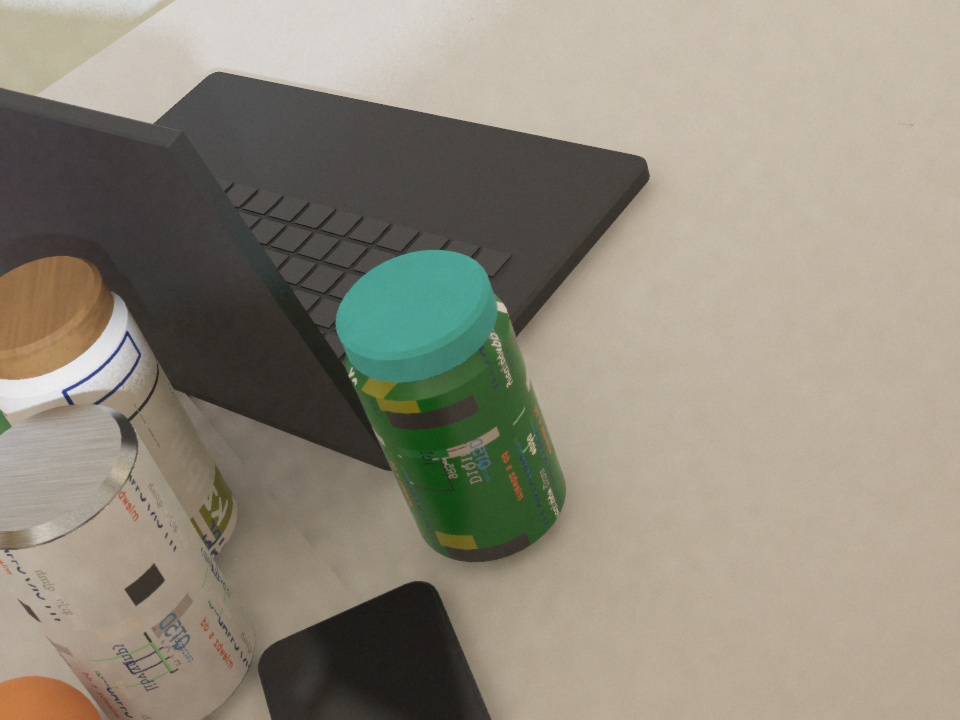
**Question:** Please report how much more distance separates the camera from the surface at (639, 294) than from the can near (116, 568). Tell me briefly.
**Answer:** Roughly 17.5 cm farther from the camera.

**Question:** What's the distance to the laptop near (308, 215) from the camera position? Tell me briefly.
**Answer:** 78.9 cm.

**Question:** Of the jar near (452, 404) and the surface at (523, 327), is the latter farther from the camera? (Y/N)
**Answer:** Y

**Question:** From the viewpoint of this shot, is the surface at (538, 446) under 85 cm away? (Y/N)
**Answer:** Y

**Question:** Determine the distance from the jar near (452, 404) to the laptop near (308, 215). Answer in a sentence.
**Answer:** My estimate is 27.2 cm.

